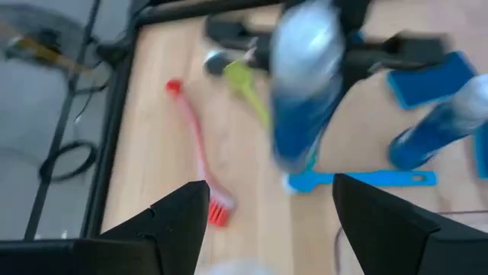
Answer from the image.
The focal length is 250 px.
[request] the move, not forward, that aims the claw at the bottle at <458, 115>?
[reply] Translate 17.8 cm right and 0.1 cm up.
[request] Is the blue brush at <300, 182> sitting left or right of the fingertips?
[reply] Going by the photo, right.
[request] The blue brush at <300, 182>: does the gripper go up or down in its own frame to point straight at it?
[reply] You'd move down.
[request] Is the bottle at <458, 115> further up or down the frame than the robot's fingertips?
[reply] In the frame, the bottle at <458, 115> appears further up.
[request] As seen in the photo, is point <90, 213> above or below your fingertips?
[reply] In the photo, point <90, 213> is below the fingertips.
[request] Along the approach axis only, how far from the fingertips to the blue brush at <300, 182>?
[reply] 20.1 cm more.
